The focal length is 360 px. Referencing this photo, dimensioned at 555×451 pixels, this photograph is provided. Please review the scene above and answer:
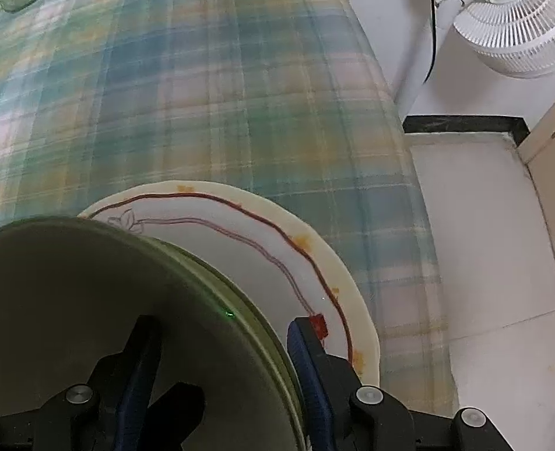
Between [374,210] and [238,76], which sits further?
[238,76]

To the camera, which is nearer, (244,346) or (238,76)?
(244,346)

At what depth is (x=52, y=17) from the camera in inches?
12.72

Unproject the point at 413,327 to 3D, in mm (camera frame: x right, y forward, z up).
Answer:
(85, 205, -61)

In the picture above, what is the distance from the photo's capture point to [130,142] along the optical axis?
251 mm

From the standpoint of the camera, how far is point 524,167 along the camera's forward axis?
3.440 feet

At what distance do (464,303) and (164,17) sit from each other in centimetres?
99.6

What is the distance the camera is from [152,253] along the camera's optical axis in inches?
3.37

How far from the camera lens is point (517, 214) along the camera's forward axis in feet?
3.272

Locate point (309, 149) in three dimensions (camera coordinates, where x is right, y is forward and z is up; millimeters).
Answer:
(23, 245, 52)

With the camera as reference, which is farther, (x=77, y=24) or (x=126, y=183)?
(x=77, y=24)

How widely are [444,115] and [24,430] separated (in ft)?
3.897

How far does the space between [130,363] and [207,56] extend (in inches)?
10.45

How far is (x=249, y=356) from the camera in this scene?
0.079 metres

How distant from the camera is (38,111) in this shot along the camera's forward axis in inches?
10.61

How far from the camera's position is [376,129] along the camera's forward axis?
9.83 inches

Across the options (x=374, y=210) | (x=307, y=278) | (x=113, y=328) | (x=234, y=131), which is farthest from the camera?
(x=234, y=131)

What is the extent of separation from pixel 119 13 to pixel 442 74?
817 mm

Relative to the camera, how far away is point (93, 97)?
270mm

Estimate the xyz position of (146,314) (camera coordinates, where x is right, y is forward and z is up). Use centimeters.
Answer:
(-4.2, 10.9, -2.9)

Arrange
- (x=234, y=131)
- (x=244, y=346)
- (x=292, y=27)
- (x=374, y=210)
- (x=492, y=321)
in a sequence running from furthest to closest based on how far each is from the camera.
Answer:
(x=492, y=321) > (x=292, y=27) > (x=234, y=131) > (x=374, y=210) > (x=244, y=346)

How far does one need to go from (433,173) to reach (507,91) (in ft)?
1.208

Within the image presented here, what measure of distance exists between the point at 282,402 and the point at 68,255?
0.076 meters
